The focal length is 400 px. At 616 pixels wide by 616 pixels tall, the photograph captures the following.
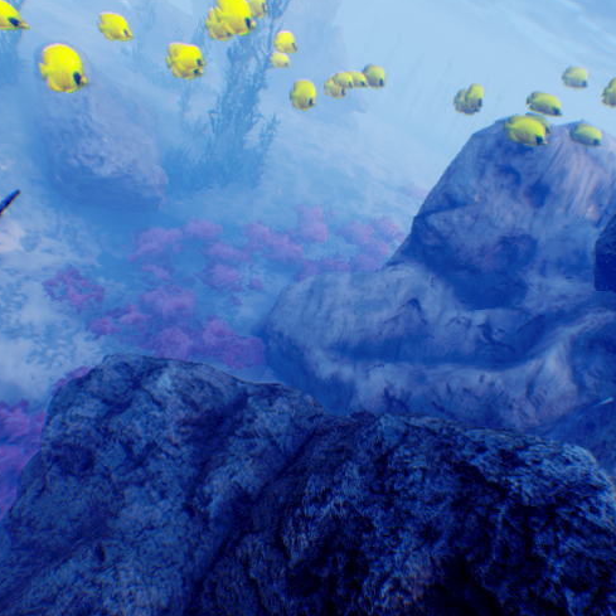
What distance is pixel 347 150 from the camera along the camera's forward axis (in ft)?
86.6

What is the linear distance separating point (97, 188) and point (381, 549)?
13.6 m

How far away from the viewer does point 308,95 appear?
7281 mm

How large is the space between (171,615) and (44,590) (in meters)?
1.18

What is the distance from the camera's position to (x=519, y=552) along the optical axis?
2135mm

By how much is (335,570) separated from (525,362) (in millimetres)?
5158

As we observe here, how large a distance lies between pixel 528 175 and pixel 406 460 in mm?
7735

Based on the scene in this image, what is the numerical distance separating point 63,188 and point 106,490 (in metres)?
11.5

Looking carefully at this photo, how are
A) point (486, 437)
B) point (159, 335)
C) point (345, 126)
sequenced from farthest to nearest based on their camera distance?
point (345, 126) → point (159, 335) → point (486, 437)

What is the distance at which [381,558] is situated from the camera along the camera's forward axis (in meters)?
2.44

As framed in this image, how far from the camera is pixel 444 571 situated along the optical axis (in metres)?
2.33

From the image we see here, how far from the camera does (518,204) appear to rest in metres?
8.30

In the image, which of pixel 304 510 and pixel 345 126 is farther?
pixel 345 126

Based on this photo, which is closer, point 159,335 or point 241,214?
point 159,335

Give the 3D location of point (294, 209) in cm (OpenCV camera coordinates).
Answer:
(-55, -449, 1825)

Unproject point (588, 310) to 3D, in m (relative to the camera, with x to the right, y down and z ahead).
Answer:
(4.86, 0.04, 6.54)

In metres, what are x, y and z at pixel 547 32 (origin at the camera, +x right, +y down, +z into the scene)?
(19.78, -22.79, 30.81)

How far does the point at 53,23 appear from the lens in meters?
22.1

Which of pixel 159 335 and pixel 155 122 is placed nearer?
pixel 159 335

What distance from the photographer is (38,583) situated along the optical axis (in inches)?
144

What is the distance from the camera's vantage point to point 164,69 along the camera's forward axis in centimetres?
2379

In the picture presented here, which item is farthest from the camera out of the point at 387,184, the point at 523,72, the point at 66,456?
the point at 523,72

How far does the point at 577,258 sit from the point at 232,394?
24.7 ft
